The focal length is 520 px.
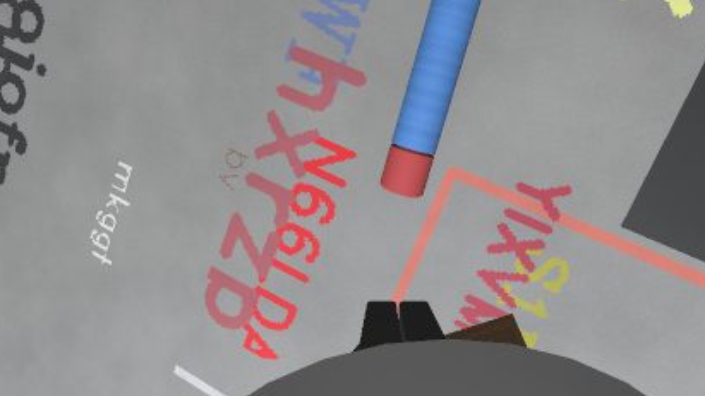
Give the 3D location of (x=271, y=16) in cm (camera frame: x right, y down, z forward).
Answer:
(-2.7, -6.2, 17.4)

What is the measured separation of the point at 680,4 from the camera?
0.444ft

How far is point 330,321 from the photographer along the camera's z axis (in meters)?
0.18

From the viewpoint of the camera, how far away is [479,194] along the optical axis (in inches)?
6.26

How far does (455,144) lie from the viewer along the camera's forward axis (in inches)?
6.28

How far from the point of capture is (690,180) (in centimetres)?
14.0

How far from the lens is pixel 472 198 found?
16.0 cm

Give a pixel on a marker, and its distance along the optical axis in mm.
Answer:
[448,24], 142 mm

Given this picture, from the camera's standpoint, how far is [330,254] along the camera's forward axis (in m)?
0.18

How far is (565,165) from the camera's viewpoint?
15.0cm
